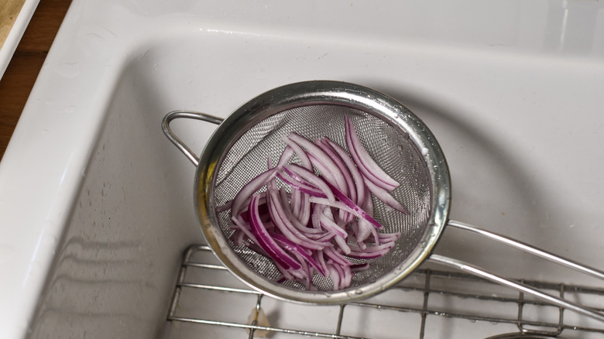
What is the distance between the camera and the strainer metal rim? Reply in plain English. The depth is 0.547 m.
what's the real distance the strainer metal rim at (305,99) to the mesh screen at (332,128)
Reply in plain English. Approximately 0.036 m.
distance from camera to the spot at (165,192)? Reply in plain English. Roughly 0.618 m.
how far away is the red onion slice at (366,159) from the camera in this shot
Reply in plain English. That's 0.572 m.
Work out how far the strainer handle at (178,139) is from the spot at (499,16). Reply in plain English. 0.228 m
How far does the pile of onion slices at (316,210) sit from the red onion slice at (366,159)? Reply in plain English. About 0.049 m, straight-line.
